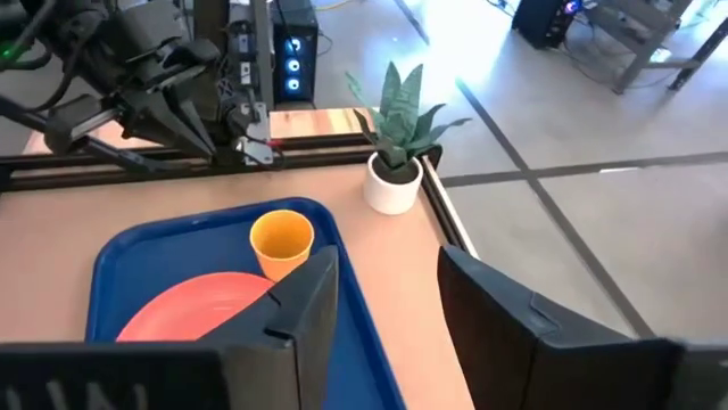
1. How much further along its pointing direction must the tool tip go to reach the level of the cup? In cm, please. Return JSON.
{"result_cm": 37.5}
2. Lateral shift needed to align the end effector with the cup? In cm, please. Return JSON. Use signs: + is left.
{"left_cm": 12.5}
